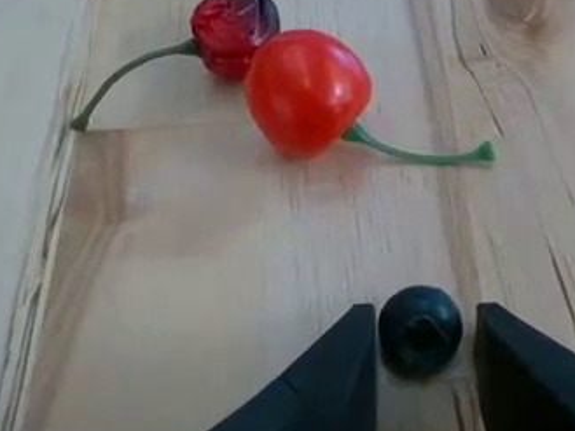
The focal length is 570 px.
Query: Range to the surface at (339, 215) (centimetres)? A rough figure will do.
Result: 13 cm
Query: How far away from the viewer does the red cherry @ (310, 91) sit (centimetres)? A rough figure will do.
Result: 12 cm
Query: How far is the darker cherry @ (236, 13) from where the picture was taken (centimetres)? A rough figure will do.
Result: 14 cm
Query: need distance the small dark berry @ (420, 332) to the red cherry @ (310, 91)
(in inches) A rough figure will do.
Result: 2 in
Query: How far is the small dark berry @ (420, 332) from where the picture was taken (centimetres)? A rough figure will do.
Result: 10 cm
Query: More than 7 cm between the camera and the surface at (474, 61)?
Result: Yes
